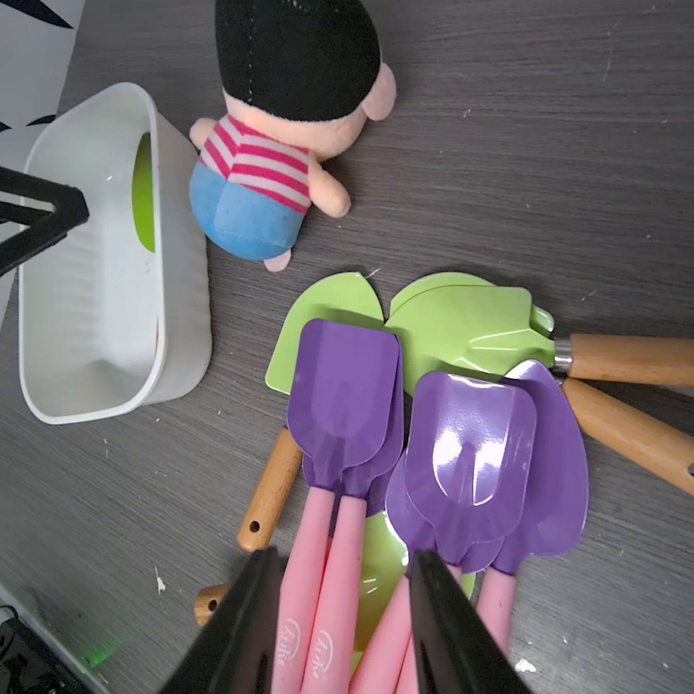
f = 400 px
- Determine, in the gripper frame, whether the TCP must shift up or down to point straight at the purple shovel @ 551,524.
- down
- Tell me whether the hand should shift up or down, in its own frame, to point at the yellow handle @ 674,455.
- down
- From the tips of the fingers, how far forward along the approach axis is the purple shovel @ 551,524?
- 88 millimetres
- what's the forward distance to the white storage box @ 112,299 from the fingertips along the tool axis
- 302 millimetres
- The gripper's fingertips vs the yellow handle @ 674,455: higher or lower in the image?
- lower
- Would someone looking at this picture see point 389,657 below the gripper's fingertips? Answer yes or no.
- yes
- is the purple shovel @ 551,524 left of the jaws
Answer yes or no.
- no
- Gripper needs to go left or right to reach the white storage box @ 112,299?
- left
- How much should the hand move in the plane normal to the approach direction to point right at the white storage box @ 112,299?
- left: 238 millimetres / down: 53 millimetres
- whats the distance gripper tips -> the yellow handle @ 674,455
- 171 millimetres
